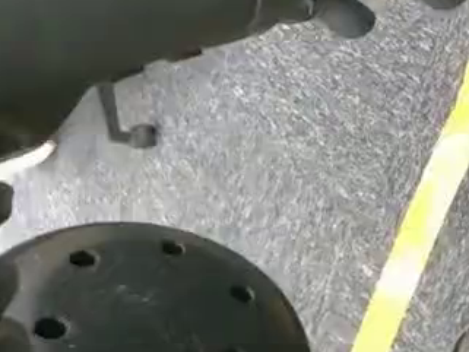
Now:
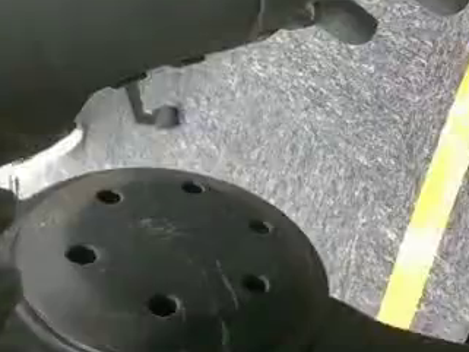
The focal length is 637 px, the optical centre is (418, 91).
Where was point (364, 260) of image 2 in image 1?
[339, 296]
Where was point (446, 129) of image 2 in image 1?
[429, 167]
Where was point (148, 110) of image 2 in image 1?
[124, 127]
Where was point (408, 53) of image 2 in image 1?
[394, 87]
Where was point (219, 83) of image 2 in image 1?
[200, 106]
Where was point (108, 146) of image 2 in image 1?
[80, 162]
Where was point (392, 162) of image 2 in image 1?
[373, 197]
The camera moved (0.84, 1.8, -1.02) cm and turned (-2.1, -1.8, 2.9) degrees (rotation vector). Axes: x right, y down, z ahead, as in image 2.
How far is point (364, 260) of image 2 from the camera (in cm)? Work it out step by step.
In image 1: (339, 296)
Lens distortion: small
With the camera's turn undone = (339, 296) rotated by (2.1, 1.8, -2.9) degrees = (370, 273)
Shift in y = 273 - 260 = 13 px
Pixels from centre = 273 - 91 = 182 px
Depth = (focal length * move down - pixels from centre * move ahead) / shift = (637 * 1.8 - 182 * (-1.02)) / 13 = (1146.6 - (-185.64)) / 13 = 1332.24 / 13 = 102.5 cm
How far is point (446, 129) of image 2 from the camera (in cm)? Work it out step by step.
In image 1: (429, 167)
Lens distortion: small
With the camera's turn undone = (429, 167) rotated by (2.1, 1.8, -2.9) degrees = (452, 142)
Shift in y = 142 - 129 = 13 px
Pixels from centre = 142 - 91 = 51 px
Depth = (focal length * move down - pixels from centre * move ahead) / shift = (637 * 1.8 - 51 * (-1.02)) / 13 = (1146.6 - (-52.02)) / 13 = 1198.62 / 13 = 92.2 cm
